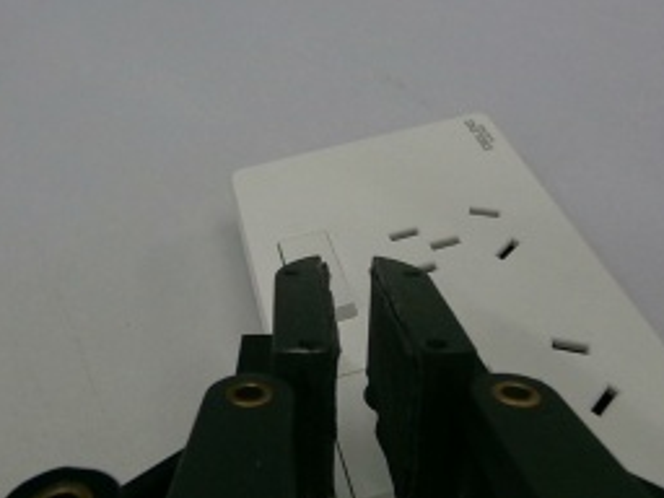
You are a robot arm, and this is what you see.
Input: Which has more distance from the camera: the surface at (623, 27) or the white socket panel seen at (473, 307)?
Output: the surface at (623, 27)
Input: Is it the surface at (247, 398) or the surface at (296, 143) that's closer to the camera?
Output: the surface at (247, 398)
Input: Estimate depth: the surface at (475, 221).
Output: roughly 15.4 cm
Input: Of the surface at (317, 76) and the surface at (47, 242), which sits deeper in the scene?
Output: the surface at (317, 76)
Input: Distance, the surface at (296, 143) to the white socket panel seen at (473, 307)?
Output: roughly 10.9 cm
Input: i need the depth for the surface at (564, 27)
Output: roughly 25.8 cm
